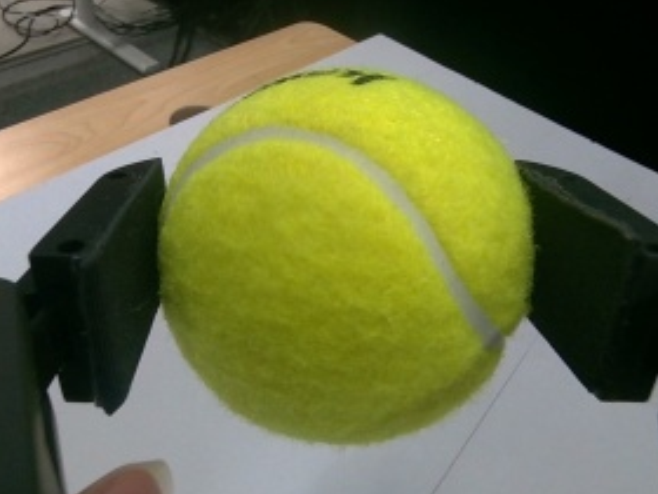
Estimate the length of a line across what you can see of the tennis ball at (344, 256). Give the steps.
Actual span ≈ 6.7 cm
Opposite edges: (160, 256), (532, 256)
Apparent span = 532 - 160 = 372 px
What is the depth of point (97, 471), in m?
0.220
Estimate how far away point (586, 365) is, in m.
0.087
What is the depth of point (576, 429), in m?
0.269
